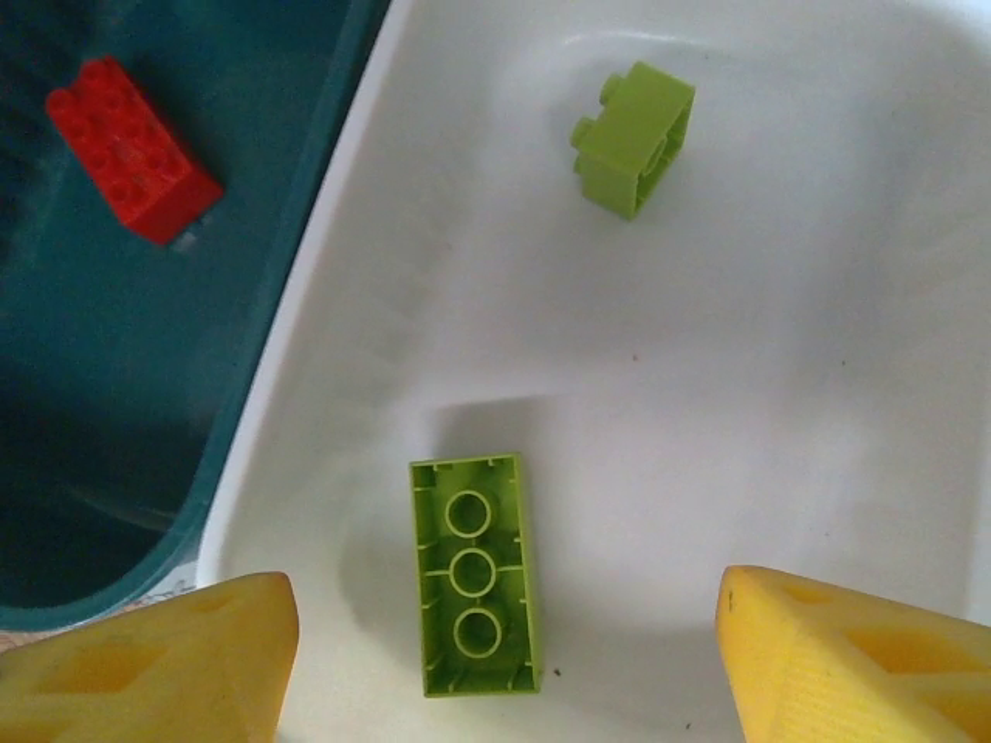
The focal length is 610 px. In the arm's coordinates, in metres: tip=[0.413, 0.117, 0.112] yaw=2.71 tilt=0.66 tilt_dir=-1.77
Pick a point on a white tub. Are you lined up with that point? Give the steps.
White tub: pixel (805, 372)
Where the gripper would land if lowered vertically: (559, 549)
Error right in the image ~ 0.076 m
Error up in the image ~ 0.050 m
Image right, in the arm's axes = (cos(yaw), sin(yaw)) = (cos(2.71), sin(2.71)) = (-0.908, 0.418)
Image up, in the arm's axes = (-sin(yaw), cos(yaw)) = (-0.418, -0.908)
Move = error right * image right + error up * image up = 0.076 * (-0.908, 0.418) + 0.050 * (-0.418, -0.908) = (-0.090, -0.014) m
New position = tip + move = (0.413, 0.117) + (-0.090, -0.014) = (0.323, 0.103) m
Length of the move = sqrt((-0.090)**2 + (-0.014)**2) = 0.091 m
Lined up (within 0.02 m)? 0.091 >= 0.02, so no
